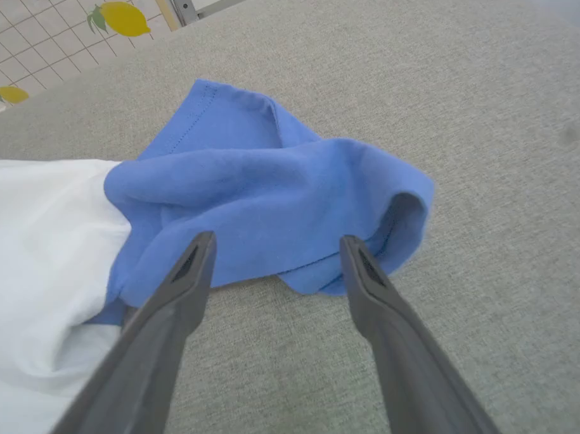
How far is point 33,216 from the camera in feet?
0.542

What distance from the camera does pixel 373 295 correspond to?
0.083m

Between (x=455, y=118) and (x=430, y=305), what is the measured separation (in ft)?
0.367

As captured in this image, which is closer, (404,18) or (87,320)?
(87,320)

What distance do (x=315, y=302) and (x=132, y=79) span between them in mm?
247

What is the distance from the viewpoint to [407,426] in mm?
63

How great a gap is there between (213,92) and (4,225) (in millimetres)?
149

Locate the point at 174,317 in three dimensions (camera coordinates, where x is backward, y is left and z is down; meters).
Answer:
(-0.072, 0.027, 0.024)

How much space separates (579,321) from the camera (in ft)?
0.422

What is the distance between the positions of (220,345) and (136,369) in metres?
0.084

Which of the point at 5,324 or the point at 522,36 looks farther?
the point at 522,36

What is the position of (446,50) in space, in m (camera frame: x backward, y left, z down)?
(-0.217, -0.106, -0.114)

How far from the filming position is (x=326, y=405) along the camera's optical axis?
0.123m

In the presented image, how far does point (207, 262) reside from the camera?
0.297ft

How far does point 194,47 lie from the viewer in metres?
0.269

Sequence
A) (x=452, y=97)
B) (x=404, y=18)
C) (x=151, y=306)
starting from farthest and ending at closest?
1. (x=404, y=18)
2. (x=452, y=97)
3. (x=151, y=306)

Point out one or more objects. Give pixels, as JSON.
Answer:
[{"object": "wood-framed partition", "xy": [163, 2]}]

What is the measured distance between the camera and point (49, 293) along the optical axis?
145 millimetres
